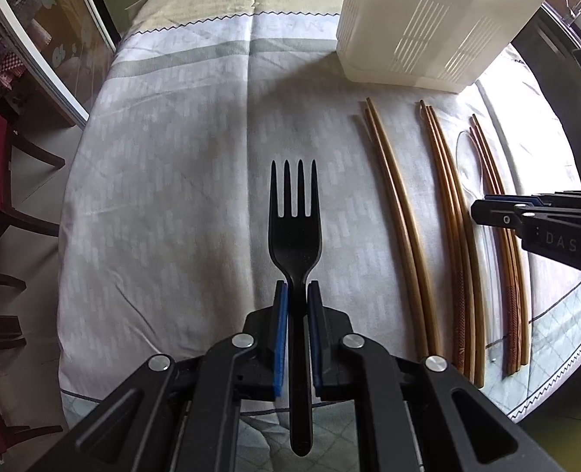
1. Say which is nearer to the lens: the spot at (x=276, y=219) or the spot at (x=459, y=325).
The spot at (x=276, y=219).
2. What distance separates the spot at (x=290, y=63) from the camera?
19.4 cm.
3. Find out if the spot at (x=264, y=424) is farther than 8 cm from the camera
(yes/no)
Yes.
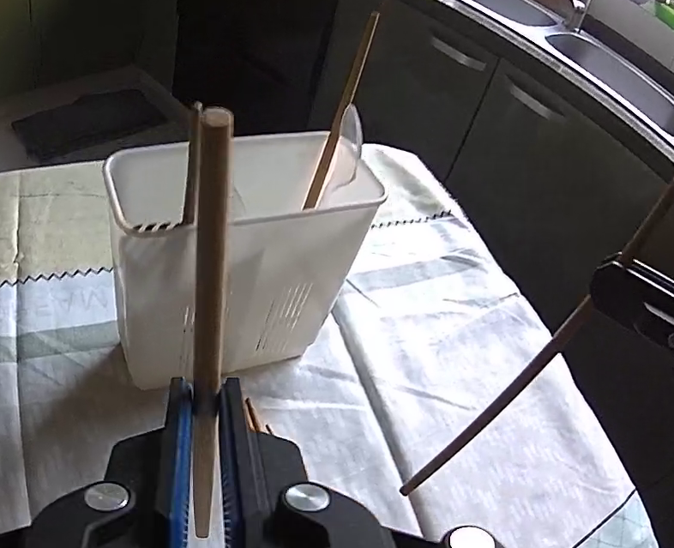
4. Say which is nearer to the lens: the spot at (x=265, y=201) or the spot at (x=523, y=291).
The spot at (x=265, y=201).
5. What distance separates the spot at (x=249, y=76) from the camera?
139.9 cm.
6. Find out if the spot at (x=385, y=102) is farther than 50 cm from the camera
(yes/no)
Yes.
